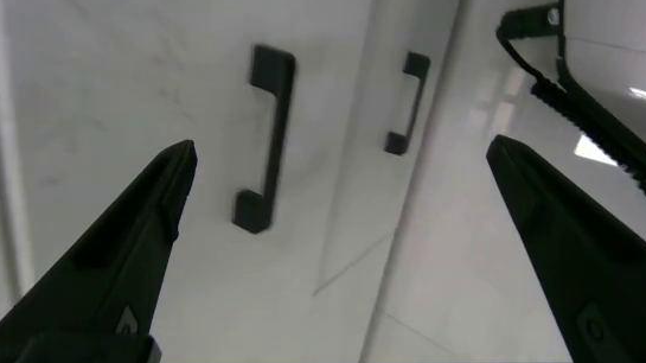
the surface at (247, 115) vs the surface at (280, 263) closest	the surface at (247, 115)
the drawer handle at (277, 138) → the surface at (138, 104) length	3.0 inches
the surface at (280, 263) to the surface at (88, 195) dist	6.0 inches
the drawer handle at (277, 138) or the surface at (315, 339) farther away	the surface at (315, 339)
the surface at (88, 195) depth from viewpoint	6.3 inches
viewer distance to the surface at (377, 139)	13.5 inches
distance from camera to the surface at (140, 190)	3.8 inches
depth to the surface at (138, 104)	6.4 inches
